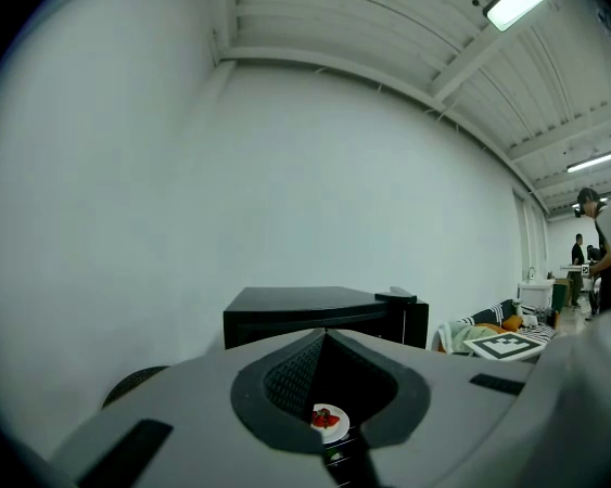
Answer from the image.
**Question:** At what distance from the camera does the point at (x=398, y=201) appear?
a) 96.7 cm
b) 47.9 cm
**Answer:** a)

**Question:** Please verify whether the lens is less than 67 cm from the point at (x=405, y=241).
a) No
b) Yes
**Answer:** a)

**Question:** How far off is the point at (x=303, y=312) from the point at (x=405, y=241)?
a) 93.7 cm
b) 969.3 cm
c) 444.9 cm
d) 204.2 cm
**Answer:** a)

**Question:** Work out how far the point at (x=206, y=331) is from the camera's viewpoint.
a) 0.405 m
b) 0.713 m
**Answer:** b)

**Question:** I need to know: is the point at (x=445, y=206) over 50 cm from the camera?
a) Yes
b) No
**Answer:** a)

